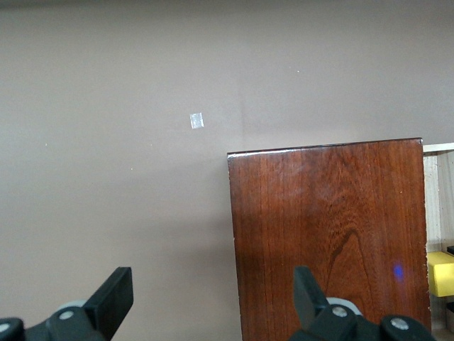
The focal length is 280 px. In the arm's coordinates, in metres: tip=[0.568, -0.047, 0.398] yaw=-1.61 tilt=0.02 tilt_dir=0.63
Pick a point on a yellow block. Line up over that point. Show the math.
Yellow block: pixel (440, 262)
Going straight down, the gripper lands at: (226, 189)
Offset right in the picture ≈ 0.323 m
Offset up in the picture ≈ -0.097 m
Picture right, in the arm's axes = (cos(yaw), sin(yaw)) = (cos(-1.61), sin(-1.61)) = (-0.039, -0.999)
Picture up, in the arm's axes = (-sin(yaw), cos(yaw)) = (0.999, -0.039)
Move = offset right * picture right + offset up * picture up = 0.323 * (-0.039, -0.999) + (-0.097) * (0.999, -0.039) = (-0.110, -0.319) m
Target = tip + move = (0.568, -0.047) + (-0.110, -0.319) = (0.458, -0.366) m
Length of the move = sqrt((-0.110)^2 + (-0.319)^2) = 0.337 m
Lined up to begin with (within 0.02 m)? 0.337 >= 0.02, so no
